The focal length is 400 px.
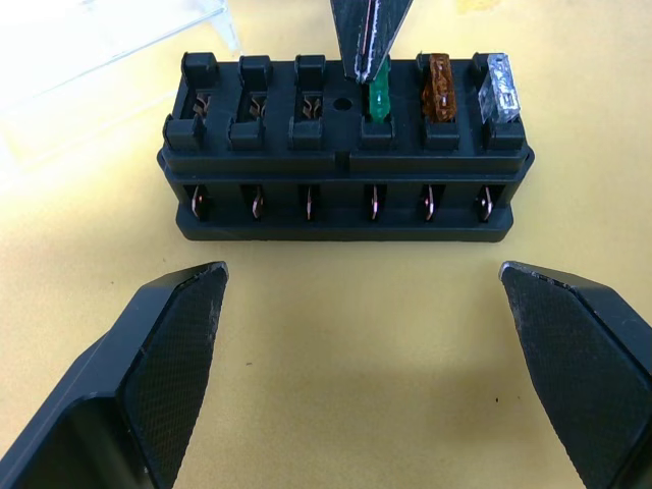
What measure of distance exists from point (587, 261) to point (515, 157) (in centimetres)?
4.0

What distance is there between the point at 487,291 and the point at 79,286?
115mm

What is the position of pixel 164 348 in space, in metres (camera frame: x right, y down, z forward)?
(-0.027, 0.017, 0.066)

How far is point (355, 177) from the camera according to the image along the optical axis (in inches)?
3.98

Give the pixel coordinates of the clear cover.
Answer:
(101, 51)

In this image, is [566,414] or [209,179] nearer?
[566,414]

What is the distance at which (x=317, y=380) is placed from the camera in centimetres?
10.1

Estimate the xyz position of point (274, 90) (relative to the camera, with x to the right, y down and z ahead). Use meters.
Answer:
(-0.014, -0.042, 0.109)

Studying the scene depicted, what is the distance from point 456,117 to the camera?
0.334 feet

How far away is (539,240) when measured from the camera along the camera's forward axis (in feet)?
0.375

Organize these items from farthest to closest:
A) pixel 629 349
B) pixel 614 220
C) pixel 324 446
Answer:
pixel 614 220
pixel 324 446
pixel 629 349

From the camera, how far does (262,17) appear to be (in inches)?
6.47

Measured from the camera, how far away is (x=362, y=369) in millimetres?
101

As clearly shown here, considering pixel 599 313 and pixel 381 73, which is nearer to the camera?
pixel 599 313

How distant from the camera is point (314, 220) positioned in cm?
11.1

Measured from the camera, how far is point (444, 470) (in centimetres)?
8.9

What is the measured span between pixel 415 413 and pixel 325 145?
0.224 feet

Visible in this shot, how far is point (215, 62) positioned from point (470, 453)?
119 millimetres
